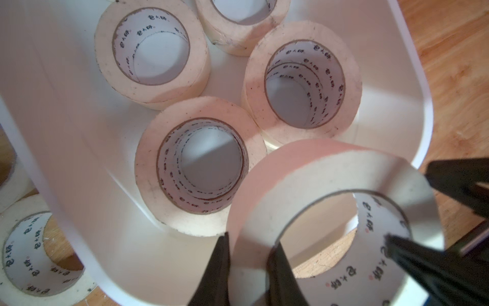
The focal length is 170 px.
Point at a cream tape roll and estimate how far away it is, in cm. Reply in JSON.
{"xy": [131, 20], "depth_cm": 19.0}
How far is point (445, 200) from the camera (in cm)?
25.9
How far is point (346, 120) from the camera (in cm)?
16.7
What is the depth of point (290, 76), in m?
0.23
